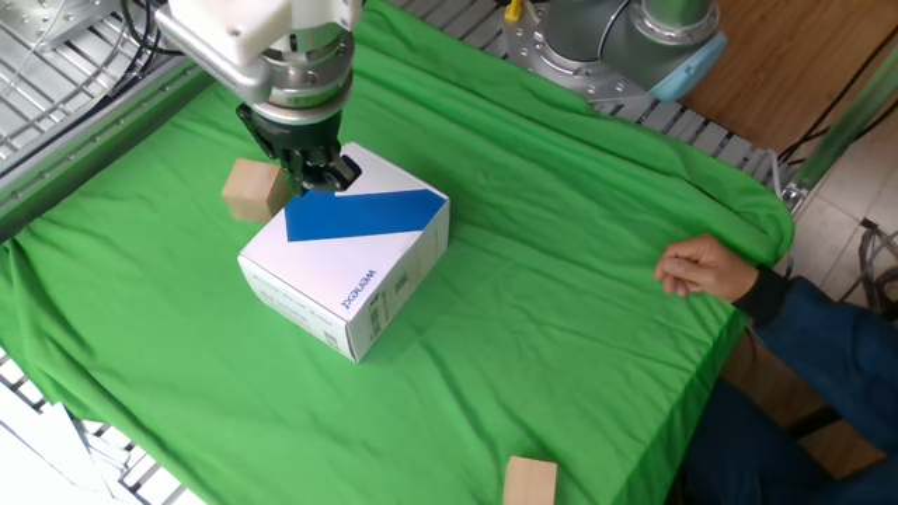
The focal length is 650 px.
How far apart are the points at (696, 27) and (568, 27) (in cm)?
19.5
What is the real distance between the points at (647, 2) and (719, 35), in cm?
11.6
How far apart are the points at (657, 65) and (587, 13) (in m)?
0.13
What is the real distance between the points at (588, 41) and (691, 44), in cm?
15.5
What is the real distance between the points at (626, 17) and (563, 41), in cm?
11.1
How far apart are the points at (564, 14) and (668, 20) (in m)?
0.17
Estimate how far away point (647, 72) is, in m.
0.89
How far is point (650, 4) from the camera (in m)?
0.81
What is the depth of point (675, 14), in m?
0.80
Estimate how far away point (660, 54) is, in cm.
85.3
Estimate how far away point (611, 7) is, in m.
0.90
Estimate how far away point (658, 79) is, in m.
0.89
